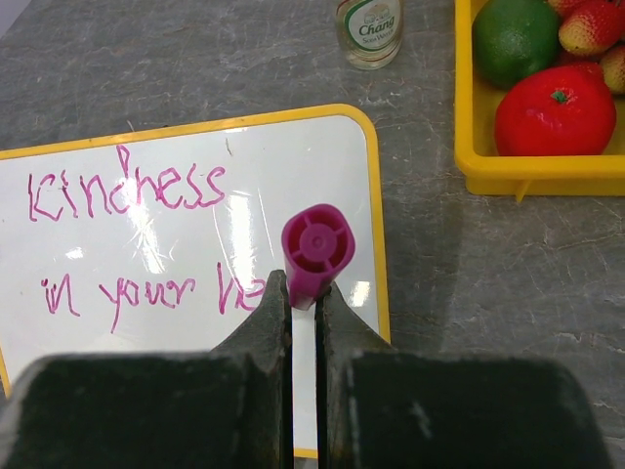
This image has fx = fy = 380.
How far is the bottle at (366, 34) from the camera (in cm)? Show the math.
True size ≈ 6.1 cm
Opposite edges: (338, 34), (401, 34)
Size in pixels = 401 − 338 = 63 px
Distance from the camera = focal length × true size ÷ size in pixels = 380 × 6.1 ÷ 63 = 36.8 cm
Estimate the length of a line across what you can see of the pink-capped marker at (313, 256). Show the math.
True size ≈ 1.4 cm
Opposite edges: (286, 260), (353, 252)
Size in pixels = √((353 − 286)² + (260 − 252)²) = 67 px
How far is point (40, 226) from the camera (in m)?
0.26
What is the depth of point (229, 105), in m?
0.42
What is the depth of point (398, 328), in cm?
28.7
